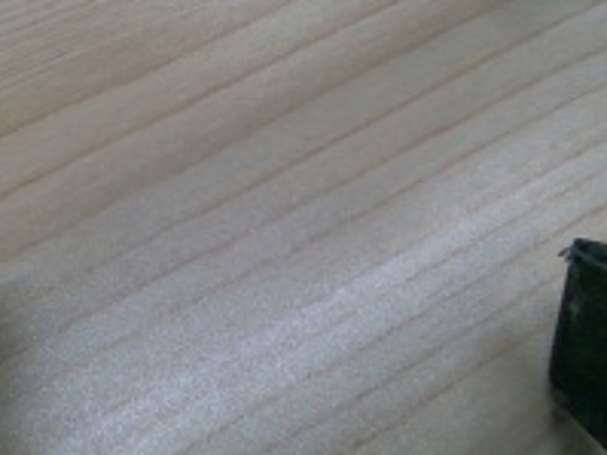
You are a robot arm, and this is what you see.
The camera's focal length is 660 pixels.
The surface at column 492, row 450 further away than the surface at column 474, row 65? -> No.
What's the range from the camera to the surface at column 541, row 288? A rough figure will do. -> Approximately 114 mm.
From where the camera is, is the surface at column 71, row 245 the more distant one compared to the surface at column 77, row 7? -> No.
